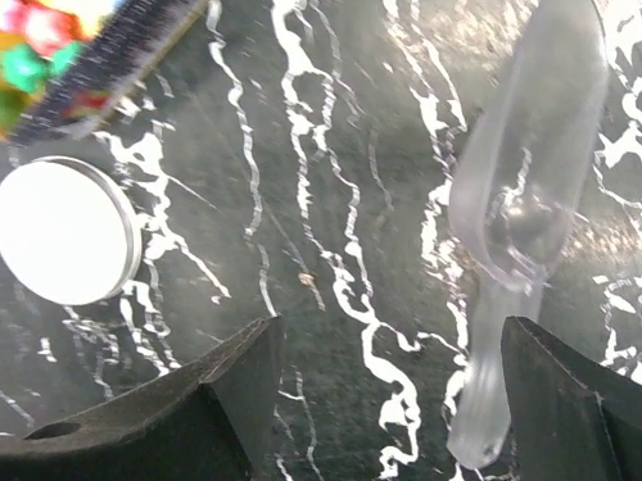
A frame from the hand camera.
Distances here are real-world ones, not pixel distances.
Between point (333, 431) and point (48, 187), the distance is 0.209 meters.
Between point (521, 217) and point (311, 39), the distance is 0.133 meters.
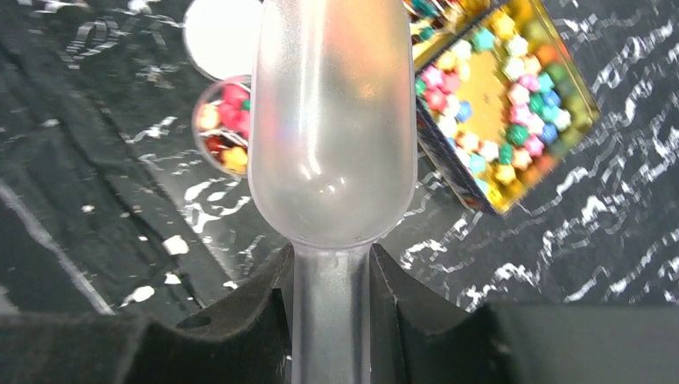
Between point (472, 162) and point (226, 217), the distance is 0.266 meters.
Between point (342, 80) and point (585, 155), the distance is 0.484 meters.
